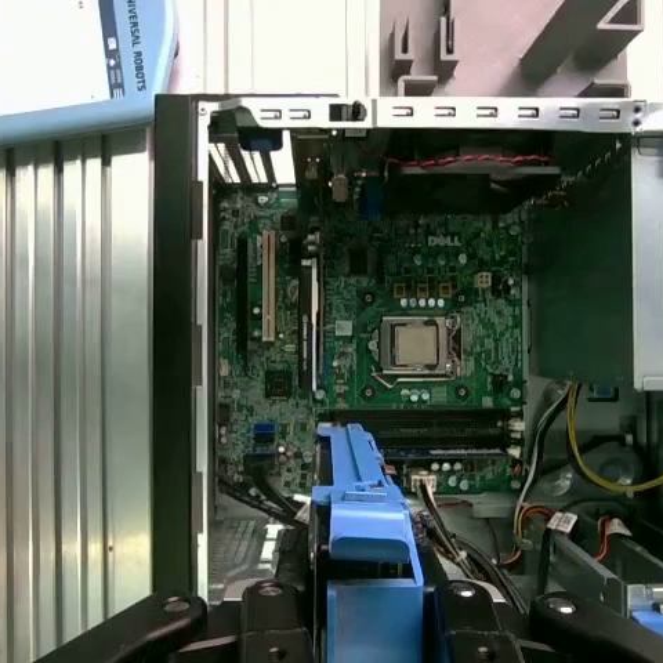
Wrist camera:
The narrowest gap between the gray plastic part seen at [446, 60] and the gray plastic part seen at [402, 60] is 0.02 metres.
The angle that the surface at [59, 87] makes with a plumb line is 86°.
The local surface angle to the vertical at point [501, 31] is 88°.
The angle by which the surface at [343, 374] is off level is 2°.
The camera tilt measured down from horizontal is 88°.
